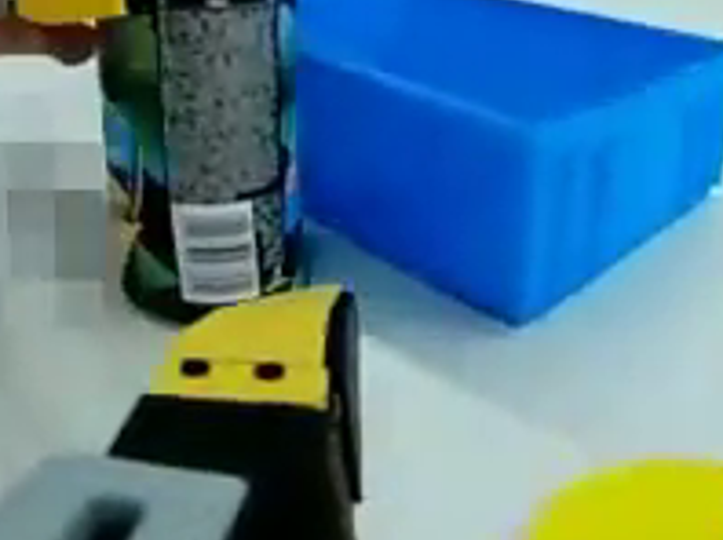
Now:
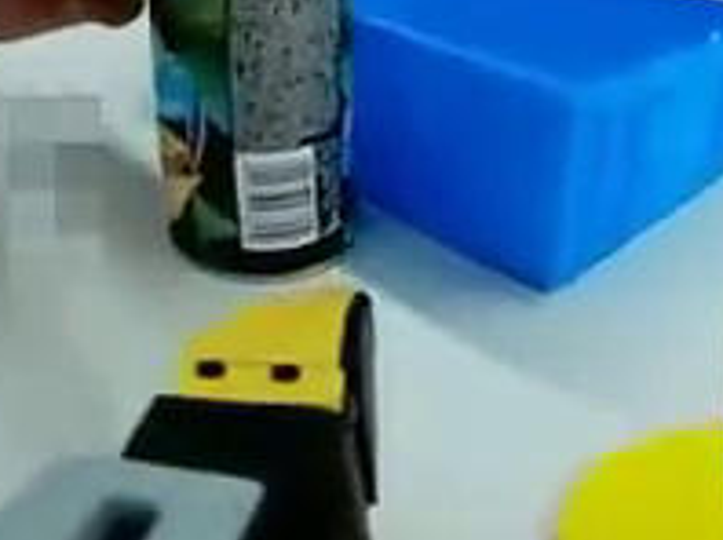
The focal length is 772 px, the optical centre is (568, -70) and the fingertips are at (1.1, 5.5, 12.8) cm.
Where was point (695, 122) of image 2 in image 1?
[664, 155]
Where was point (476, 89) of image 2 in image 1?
[440, 127]
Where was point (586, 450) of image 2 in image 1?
[556, 482]
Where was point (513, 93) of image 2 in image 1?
[477, 130]
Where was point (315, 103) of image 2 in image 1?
[253, 158]
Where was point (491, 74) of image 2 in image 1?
[455, 113]
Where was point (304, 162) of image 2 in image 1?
[242, 217]
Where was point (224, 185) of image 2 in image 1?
[163, 236]
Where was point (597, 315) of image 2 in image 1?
[566, 350]
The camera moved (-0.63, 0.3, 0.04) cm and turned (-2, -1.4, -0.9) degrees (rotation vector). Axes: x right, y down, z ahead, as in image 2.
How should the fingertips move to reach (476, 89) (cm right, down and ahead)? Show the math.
Match in image 1: (440, 127)
Lens distortion: too large to triangulate
Estimated depth ≈ 24.6 cm
Right of the camera = (x - centre x) · depth / focal length = (476 - 568) · 24.6 / 772 = -2.9 cm
Down from the camera = (y - centre y) · depth / focal length = (89 - (-70)) · 24.6 / 772 = 5.1 cm
Offset = (right, down, depth) - fingertips = (-2.9, 5.1, 24.6) - (1.1, 5.5, 12.8) = (-4.0, -0.4, 11.8) cm
Is that point where the fingertips would close? no
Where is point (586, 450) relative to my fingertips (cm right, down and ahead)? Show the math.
Match in image 1: (556, 482)
Lens distortion: too large to triangulate
Estimated depth ≈ 15.7 cm
Right of the camera ≈ 0.4 cm
Down from the camera ≈ 12.7 cm
Offset = (right, down, depth) - fingertips = (0.4, 12.7, 15.7) - (1.1, 5.5, 12.8) = (-0.7, 7.2, 2.9) cm
Is that point where the fingertips would close? no
